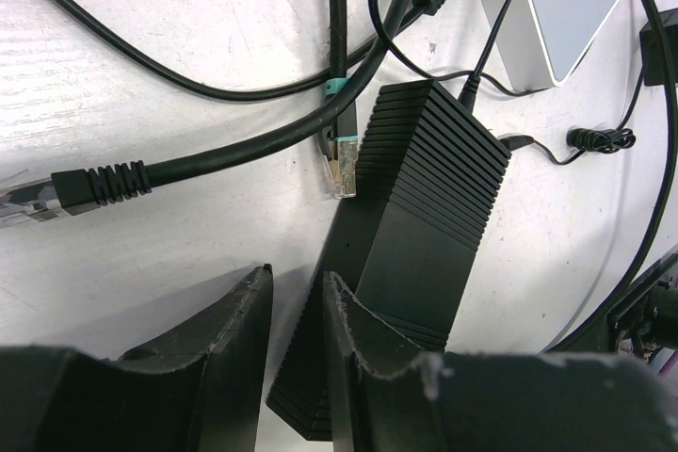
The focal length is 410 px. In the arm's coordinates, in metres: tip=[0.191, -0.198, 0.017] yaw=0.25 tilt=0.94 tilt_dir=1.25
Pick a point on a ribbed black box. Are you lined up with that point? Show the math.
Ribbed black box: pixel (407, 228)
Where the gripper would land if lowered vertically: (282, 272)
Gap right in the image ≈ 0.040 m
Gap up in the image ≈ 0.017 m
Image right, in the arm's axes = (cos(yaw), sin(yaw)) = (cos(0.25), sin(0.25)) = (0.969, 0.247)
Image up, in the arm's axes = (-sin(yaw), cos(yaw)) = (-0.247, 0.969)
Move = gap right × image right + gap up × image up = 0.040 × (0.969, 0.247) + 0.017 × (-0.247, 0.969) = (0.035, 0.026) m
Goal = tip + move = (0.191, -0.198) + (0.035, 0.026) = (0.226, -0.172) m
Length of the move = √(0.035² + 0.026²) = 0.044 m
Lined up (within 0.02 m)? 0.044 ≥ 0.02, so no
